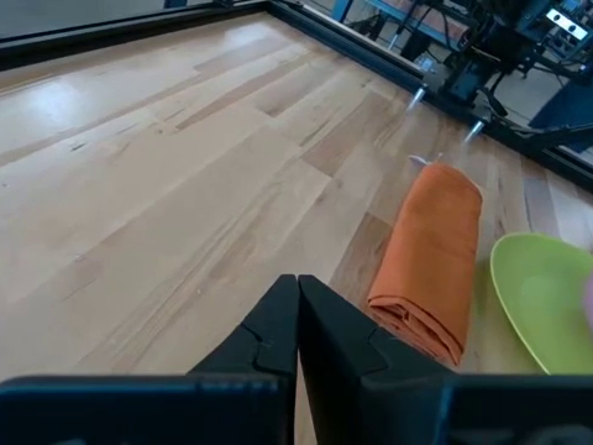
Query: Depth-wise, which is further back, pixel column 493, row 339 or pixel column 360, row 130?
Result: pixel column 360, row 130
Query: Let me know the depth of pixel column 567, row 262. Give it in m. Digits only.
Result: 0.443
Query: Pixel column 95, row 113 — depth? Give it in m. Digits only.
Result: 0.329
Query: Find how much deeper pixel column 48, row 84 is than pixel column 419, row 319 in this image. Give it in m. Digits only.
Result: 0.061
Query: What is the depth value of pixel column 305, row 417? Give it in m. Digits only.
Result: 0.218
